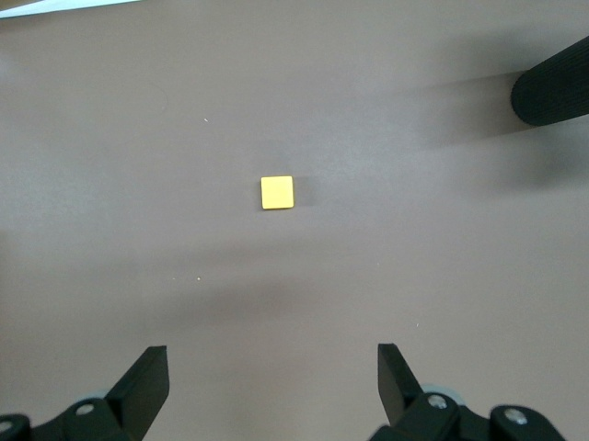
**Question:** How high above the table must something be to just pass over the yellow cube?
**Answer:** 4.4 cm

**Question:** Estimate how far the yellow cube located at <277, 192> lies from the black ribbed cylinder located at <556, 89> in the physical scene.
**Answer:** 42.0 cm

